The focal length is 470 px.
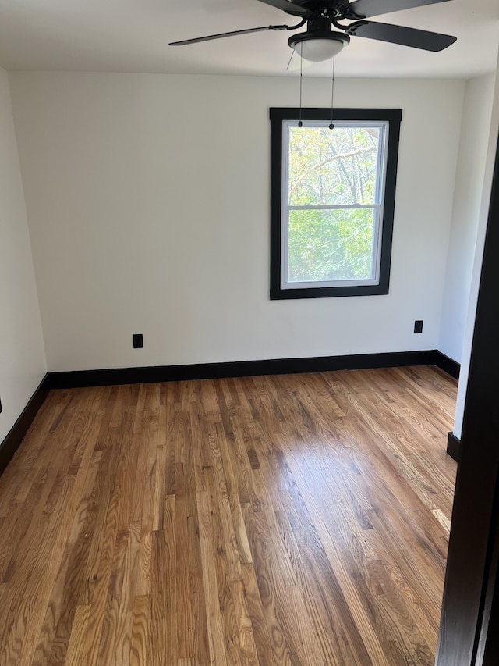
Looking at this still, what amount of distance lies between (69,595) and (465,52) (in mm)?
3505

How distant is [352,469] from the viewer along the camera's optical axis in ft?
8.90

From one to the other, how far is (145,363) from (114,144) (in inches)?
66.8

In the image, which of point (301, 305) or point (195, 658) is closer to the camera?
point (195, 658)

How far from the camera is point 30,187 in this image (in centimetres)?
341

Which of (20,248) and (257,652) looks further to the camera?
(20,248)

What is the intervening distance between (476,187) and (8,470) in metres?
3.78

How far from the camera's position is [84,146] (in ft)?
11.1

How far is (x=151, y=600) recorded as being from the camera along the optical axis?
1852mm

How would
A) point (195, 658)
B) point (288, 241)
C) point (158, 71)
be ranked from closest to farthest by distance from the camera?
point (195, 658), point (158, 71), point (288, 241)

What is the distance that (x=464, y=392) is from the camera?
2641 mm

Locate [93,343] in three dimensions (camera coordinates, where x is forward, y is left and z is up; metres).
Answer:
(3.79, 1.25, -0.09)

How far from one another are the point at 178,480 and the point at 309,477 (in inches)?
28.6

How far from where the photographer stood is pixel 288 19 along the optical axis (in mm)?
2217

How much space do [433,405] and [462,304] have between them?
92 cm

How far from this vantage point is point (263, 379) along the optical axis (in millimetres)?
4023

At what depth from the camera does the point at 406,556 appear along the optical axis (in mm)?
2070

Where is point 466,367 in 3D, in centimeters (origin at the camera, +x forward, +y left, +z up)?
(254, -117, -18)

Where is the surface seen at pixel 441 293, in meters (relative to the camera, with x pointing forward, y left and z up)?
(4.12, -1.68, 0.34)

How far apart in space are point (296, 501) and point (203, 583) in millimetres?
688

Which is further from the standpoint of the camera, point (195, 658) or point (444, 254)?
point (444, 254)

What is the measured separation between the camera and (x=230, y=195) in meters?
3.65

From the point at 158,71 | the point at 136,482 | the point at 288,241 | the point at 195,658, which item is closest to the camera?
the point at 195,658
